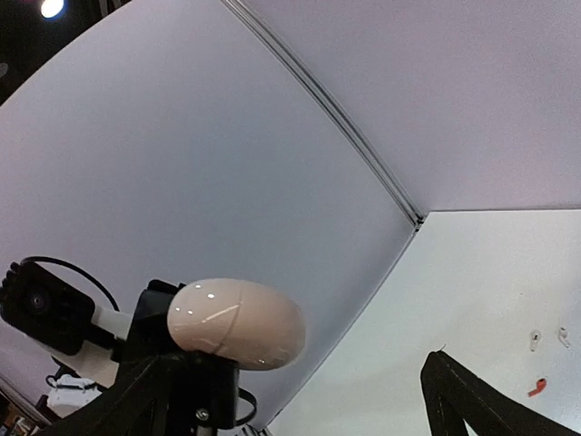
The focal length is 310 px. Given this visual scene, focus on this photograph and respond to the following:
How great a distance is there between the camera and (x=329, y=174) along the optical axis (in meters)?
0.756

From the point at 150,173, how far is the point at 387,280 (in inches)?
23.50

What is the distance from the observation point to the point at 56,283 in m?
0.129

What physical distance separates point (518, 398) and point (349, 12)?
27.72 inches

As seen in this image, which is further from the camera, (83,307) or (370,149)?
(370,149)

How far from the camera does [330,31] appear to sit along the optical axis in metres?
0.560

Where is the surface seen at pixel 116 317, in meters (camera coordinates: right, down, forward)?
(-0.104, 0.059, 0.157)

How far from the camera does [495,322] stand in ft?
1.408

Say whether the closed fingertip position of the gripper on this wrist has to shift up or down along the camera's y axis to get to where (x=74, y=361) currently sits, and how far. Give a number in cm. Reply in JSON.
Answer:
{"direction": "down", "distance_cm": 2.9}

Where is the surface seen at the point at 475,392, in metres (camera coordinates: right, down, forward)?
(0.048, 0.046, 0.062)

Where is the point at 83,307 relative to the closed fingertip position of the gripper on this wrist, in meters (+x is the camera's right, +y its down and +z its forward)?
(-0.113, -0.005, 0.041)

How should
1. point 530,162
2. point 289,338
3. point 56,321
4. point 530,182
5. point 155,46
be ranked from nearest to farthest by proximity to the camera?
1. point 289,338
2. point 56,321
3. point 530,162
4. point 530,182
5. point 155,46

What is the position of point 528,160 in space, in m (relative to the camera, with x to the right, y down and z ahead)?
(0.444, -0.106, 0.456)

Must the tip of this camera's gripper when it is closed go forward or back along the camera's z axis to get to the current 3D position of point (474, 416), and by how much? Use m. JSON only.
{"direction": "back", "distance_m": 0.034}

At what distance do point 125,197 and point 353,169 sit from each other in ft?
1.799

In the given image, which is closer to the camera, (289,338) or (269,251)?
(289,338)

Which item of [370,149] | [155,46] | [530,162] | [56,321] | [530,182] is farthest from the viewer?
[370,149]

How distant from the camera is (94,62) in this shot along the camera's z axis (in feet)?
1.713

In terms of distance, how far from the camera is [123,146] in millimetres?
558

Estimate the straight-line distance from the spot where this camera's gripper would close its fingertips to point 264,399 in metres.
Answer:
0.689

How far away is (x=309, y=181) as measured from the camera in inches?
28.82

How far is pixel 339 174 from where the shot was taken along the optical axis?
0.767 metres

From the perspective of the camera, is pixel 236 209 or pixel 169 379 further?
pixel 236 209

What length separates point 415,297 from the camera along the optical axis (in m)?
0.621

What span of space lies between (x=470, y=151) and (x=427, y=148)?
10.9 cm

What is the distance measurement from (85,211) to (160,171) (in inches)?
6.97

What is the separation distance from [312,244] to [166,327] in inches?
23.68
